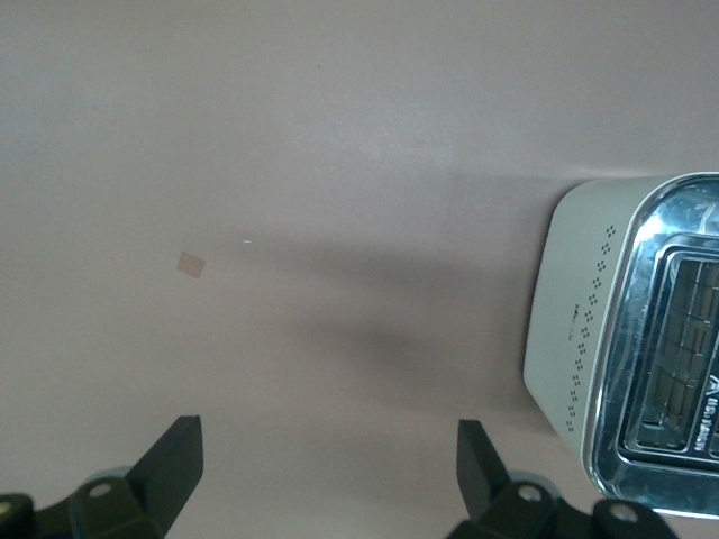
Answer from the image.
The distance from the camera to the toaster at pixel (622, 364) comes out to 302 mm.
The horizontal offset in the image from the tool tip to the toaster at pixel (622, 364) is 194 mm right.
